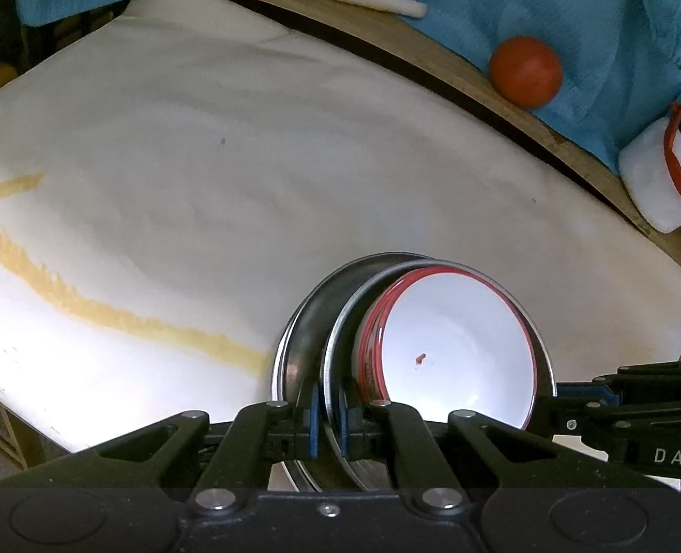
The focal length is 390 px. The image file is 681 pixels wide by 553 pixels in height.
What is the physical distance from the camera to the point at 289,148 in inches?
10.70

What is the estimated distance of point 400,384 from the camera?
15.7cm

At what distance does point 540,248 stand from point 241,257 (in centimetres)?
26.3

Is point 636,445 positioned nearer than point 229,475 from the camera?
No

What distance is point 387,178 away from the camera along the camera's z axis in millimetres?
293

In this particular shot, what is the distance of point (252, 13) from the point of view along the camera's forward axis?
0.303 metres

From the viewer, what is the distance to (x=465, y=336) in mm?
171

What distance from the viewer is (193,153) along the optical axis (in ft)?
0.785

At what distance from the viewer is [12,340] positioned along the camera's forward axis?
0.463 feet

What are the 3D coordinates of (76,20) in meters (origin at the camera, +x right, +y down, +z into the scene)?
(-0.230, -0.230, 0.224)

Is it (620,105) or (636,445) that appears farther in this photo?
(620,105)

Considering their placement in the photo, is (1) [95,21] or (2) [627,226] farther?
(2) [627,226]

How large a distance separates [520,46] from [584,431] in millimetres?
306

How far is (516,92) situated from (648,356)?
1.036 ft

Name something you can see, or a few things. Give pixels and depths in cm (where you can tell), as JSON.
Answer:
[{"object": "tilted steel plate", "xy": [340, 330]}, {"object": "deeper steel bowl", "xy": [297, 336], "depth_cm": 18.2}, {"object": "red band", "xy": [676, 164]}, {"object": "tomato", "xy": [525, 71], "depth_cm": 27.6}]

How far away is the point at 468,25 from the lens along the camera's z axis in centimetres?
31.5

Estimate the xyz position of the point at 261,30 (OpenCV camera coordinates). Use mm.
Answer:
(-74, -237, 313)

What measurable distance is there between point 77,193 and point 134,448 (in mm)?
188
